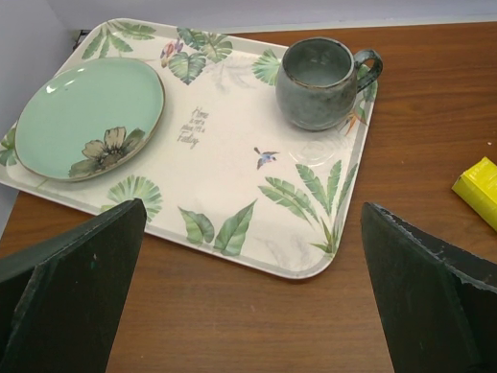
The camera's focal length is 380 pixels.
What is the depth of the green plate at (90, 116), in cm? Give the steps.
True size ≈ 19.9 cm
Edge pixels: (16, 159), (161, 81)
Size in pixels = √((161 − 16)² + (159 − 81)²) = 165 px
Depth = focal length × true size / size in pixels = 380 × 19.9 / 165 = 45.8 cm
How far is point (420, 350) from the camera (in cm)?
9.2
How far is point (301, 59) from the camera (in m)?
0.44
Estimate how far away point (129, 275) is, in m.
0.13
